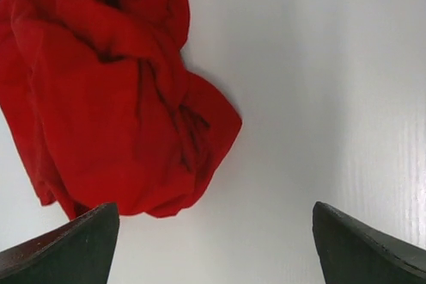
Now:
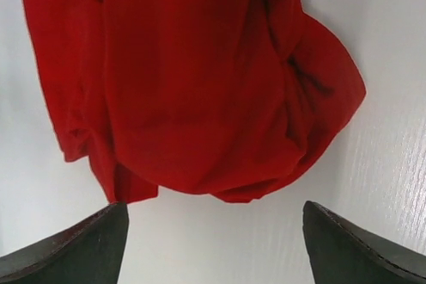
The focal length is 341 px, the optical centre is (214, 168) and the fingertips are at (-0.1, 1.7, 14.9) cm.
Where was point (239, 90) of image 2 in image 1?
[140, 138]
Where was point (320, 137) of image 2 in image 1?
[209, 161]
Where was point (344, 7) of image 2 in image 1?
[216, 62]
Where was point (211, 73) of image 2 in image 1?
[117, 130]
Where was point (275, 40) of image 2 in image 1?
[162, 98]
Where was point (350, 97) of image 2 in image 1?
[227, 129]
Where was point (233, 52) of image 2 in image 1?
[130, 112]
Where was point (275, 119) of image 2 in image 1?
[171, 153]
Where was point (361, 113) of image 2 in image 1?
[241, 138]
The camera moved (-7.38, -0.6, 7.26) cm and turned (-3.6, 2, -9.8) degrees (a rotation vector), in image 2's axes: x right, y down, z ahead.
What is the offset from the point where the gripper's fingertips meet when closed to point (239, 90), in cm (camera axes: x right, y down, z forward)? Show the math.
Same point in image 1: (140, 138)
Lens distortion: small
Corrected for the turn = (140, 138) rotated by (3.6, -2, 9.8) degrees = (135, 103)
Shift in x = 135 − 239 = -104 px
Pixels from centre = 135 − 214 = -79 px
Depth = (focal length × move right − pixels from centre × move ahead) / shift = (341 × (-7.38) − (-79) × 7.26) / (-104) = (-2516.58 − (-573.54)) / (-104) = -1943.04 / (-104) = 18.7 cm
Right of the camera = (x − centre x) × depth / focal length = (239 − 214) × 18.7 / 341 = 1.4 cm
Down from the camera = (y − centre y) × depth / focal length = (90 − 168) × 18.7 / 341 = -4.3 cm
Offset = (right, down, depth) − fingertips = (1.4, -4.3, 18.7) − (-0.1, 1.7, 14.9) = (1.5, -6.0, 3.8) cm
If I closed now, would that point be between the fingertips? no
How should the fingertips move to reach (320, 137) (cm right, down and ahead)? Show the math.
Same point in image 1: (209, 161)
Lens distortion: small
Corrected for the turn = (209, 161) rotated by (3.6, -2, 9.8) degrees = (200, 138)
Shift in x = 200 − 320 = -120 px
Pixels from centre = 200 − 214 = -14 px
Depth = (focal length × move right − pixels from centre × move ahead) / shift = (341 × (-7.38) − (-14) × 7.26) / (-120) = (-2516.58 − (-101.64)) / (-120) = -2414.94 / (-120) = 20.1 cm
Right of the camera = (x − centre x) × depth / focal length = (320 − 214) × 20.1 / 341 = 6.2 cm
Down from the camera = (y − centre y) × depth / focal length = (137 − 168) × 20.1 / 341 = -1.8 cm
Offset = (right, down, depth) − fingertips = (6.2, -1.8, 20.1) − (-0.1, 1.7, 14.9) = (6.3, -3.5, 5.2) cm
If I closed now, would that point be between the fingertips? no
